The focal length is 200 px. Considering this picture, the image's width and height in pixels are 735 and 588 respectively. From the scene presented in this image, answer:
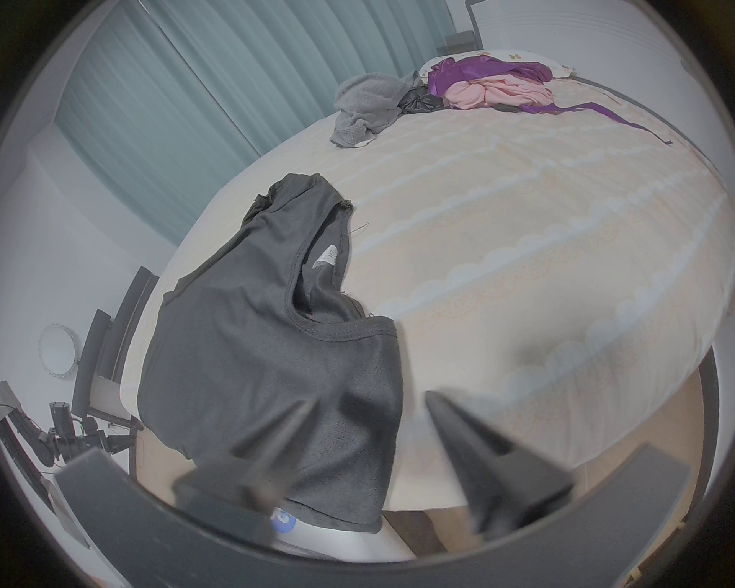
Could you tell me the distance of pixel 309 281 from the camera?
18.5 centimetres

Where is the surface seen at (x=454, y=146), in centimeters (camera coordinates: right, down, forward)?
(11.8, -19.6, 21.4)

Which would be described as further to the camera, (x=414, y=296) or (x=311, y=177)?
(x=311, y=177)

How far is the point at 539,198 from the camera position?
0.418 feet

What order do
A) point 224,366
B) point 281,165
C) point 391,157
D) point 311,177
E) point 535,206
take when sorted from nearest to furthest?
1. point 535,206
2. point 224,366
3. point 391,157
4. point 311,177
5. point 281,165

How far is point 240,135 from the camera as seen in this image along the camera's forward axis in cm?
110.3

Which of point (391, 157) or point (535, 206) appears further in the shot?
point (391, 157)

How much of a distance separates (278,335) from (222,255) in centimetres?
27.8

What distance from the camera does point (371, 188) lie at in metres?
0.233

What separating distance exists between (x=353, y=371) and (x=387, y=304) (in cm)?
5.3

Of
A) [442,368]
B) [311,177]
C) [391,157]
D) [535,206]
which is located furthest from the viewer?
[311,177]

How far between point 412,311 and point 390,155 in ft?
0.850

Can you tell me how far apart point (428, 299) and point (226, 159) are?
1.974 metres

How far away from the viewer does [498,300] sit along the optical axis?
110 millimetres

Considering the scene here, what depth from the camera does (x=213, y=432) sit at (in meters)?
0.139

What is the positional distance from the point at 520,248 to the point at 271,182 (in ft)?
1.890

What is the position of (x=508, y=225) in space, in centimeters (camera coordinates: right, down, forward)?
(11.1, -5.3, 13.0)

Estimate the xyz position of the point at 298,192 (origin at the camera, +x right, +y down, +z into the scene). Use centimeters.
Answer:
(-11.2, -16.6, 29.6)

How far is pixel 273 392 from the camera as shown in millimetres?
131

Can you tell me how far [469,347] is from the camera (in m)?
0.105

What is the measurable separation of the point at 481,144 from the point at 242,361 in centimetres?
36.8

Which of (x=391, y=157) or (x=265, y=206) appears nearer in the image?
(x=391, y=157)

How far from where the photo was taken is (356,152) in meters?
0.320
